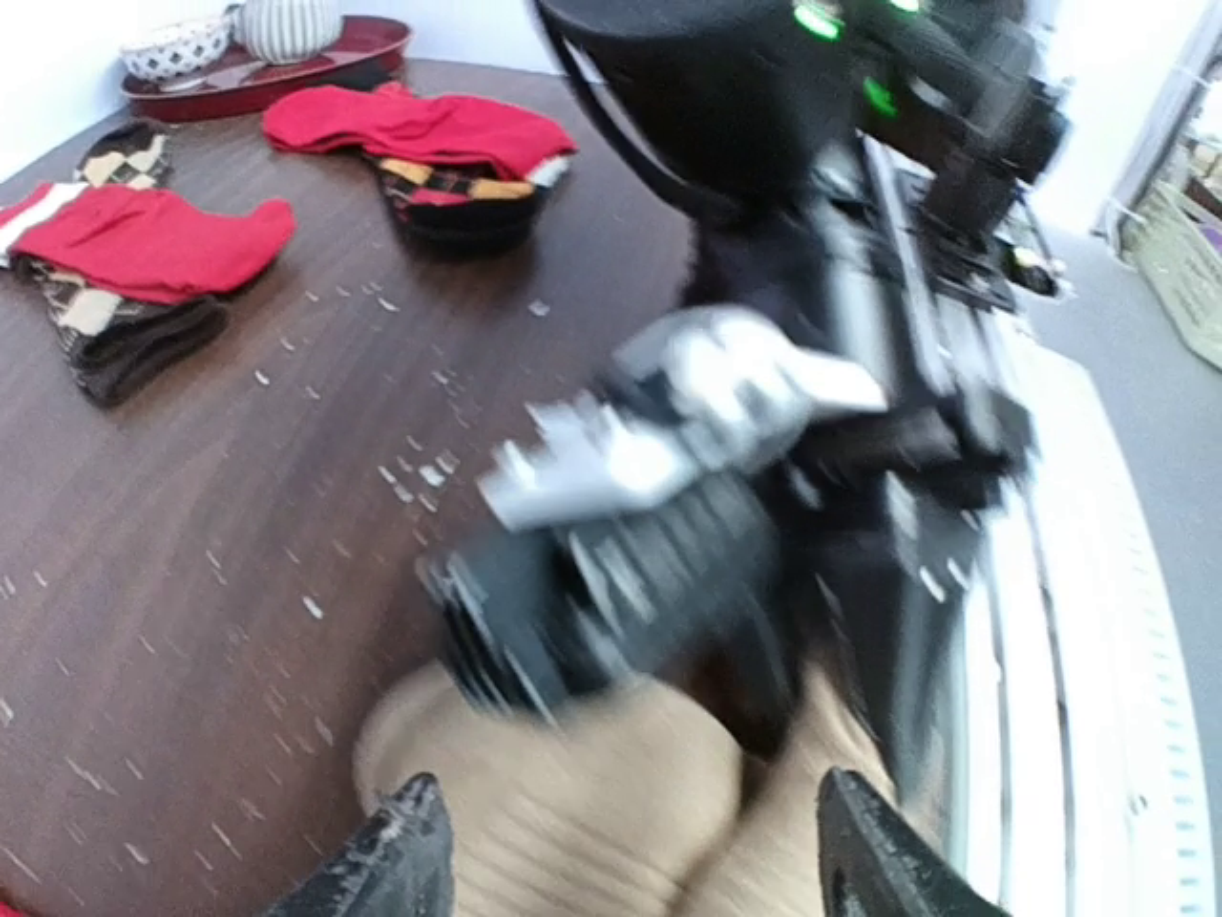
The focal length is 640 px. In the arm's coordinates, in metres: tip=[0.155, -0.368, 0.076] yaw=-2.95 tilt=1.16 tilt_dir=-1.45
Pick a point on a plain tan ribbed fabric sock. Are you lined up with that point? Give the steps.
Plain tan ribbed fabric sock: pixel (587, 820)
Going straight down, the gripper lands at: (598, 855)
Offset right in the image ≈ -0.003 m
Offset up in the image ≈ 0.009 m
Image right, in the arm's axes = (cos(yaw), sin(yaw)) = (cos(-2.95), sin(-2.95)) = (-0.982, -0.190)
Image up, in the arm's axes = (-sin(yaw), cos(yaw)) = (0.190, -0.982)
Move = offset right * image right + offset up * image up = -0.003 * (-0.982, -0.190) + 0.009 * (0.190, -0.982) = (0.005, -0.008) m
Goal = tip + move = (0.155, -0.368) + (0.005, -0.008) = (0.160, -0.376) m
Distance to move = sqrt(0.005^2 + (-0.008)^2) = 0.009 m
Lined up (within 0.02 m)? 0.009 < 0.02, so yes
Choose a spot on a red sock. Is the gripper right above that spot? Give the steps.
Red sock: pixel (142, 247)
Going straight down, the gripper lands at: (598, 855)
Offset right in the image ≈ -0.248 m
Offset up in the image ≈ 0.228 m
Image right, in the arm's axes = (cos(yaw), sin(yaw)) = (cos(-2.95), sin(-2.95)) = (-0.982, -0.190)
Image up, in the arm's axes = (-sin(yaw), cos(yaw)) = (0.190, -0.982)
Move = offset right * image right + offset up * image up = -0.248 * (-0.982, -0.190) + 0.228 * (0.190, -0.982) = (0.287, -0.177) m
Goal = tip + move = (0.155, -0.368) + (0.287, -0.177) = (0.442, -0.545) m
Distance to move = sqrt(0.287^2 + (-0.177)^2) = 0.337 m
Lined up (within 0.02 m)? 0.337 >= 0.02, so no
